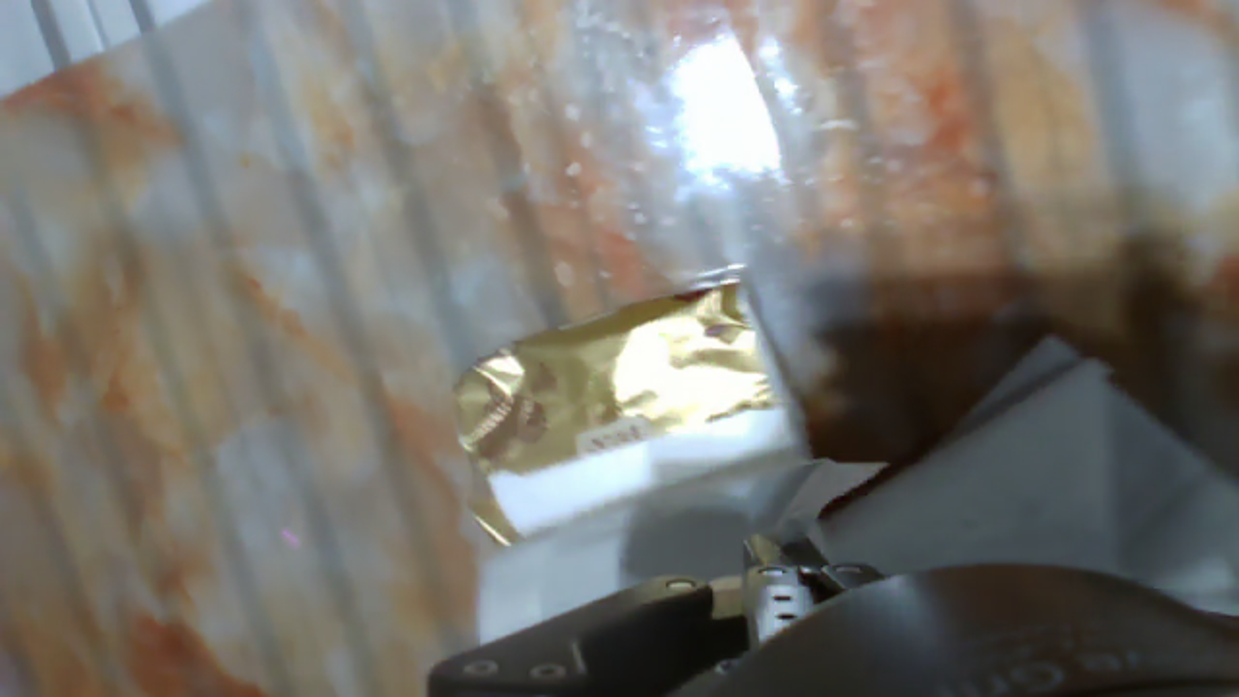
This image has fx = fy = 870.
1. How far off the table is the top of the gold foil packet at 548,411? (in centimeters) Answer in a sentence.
Its top is 6.5 centimeters up.
